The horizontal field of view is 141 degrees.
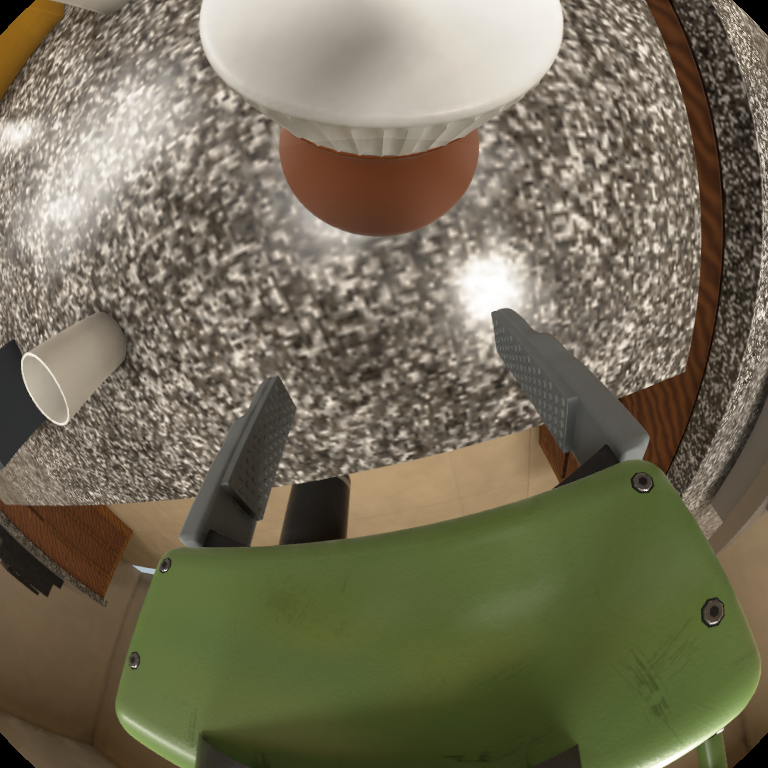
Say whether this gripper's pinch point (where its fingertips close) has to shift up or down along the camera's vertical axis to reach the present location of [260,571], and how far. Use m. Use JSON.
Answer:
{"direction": "down", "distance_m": 0.043}

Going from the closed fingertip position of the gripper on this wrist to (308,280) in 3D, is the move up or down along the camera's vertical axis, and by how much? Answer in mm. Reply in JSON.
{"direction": "up", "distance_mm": 60}

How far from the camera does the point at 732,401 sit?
0.895ft

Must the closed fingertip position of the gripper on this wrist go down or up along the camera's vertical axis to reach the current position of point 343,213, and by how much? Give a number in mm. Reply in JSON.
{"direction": "up", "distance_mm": 40}

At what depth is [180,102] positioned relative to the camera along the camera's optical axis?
0.118 meters

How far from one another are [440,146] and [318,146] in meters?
0.016

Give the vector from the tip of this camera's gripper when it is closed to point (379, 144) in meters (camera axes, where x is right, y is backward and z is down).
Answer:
(-0.002, 0.121, -0.014)

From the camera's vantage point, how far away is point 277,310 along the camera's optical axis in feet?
0.687

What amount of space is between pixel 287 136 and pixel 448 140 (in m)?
0.061

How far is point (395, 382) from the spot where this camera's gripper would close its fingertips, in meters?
0.098

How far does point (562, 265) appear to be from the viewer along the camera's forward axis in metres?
0.192

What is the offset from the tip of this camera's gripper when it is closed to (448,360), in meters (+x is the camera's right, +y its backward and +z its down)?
(0.048, -0.088, -0.008)

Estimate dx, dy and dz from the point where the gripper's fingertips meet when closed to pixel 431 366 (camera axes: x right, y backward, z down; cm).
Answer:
(3.5, -9.0, -0.4)

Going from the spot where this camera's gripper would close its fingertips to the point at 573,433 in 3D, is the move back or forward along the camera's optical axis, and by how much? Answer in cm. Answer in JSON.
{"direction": "back", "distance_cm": 6.6}

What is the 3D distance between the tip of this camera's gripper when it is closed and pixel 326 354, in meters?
0.095

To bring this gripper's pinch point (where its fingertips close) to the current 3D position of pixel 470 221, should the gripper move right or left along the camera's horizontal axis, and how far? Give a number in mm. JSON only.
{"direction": "right", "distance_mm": 55}

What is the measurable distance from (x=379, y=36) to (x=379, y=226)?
0.078 metres

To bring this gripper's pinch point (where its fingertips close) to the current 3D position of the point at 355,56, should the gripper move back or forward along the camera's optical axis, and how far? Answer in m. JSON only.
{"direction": "back", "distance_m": 0.131}

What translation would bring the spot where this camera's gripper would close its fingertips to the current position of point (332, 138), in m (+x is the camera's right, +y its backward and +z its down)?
(-0.006, 0.122, -0.014)

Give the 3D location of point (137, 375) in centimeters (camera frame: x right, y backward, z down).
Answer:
(-23.6, -23.4, -0.8)
